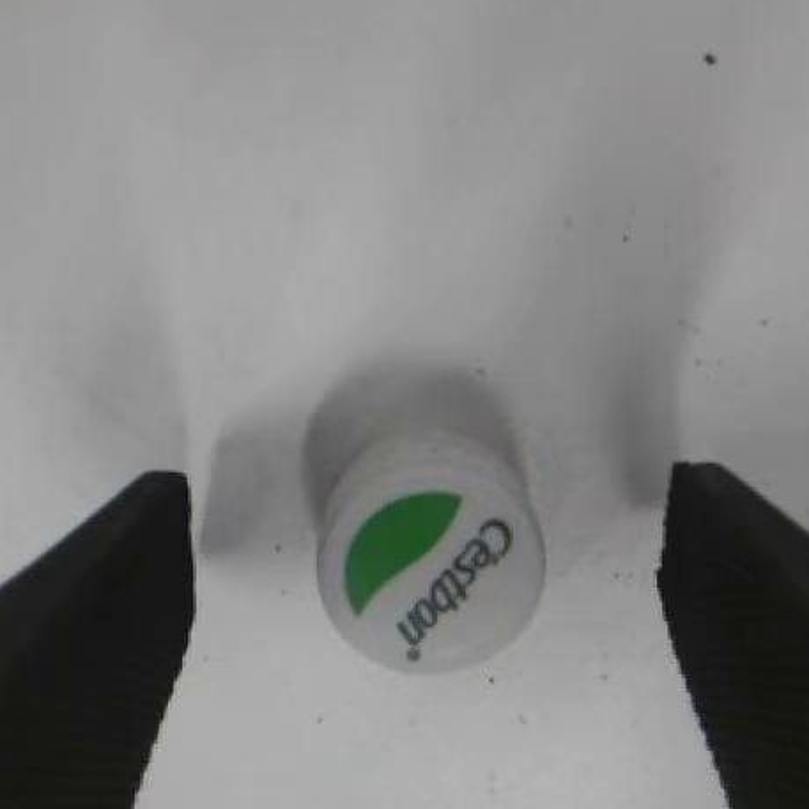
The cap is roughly 2.9 centimetres across.
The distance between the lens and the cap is 11.2 centimetres.
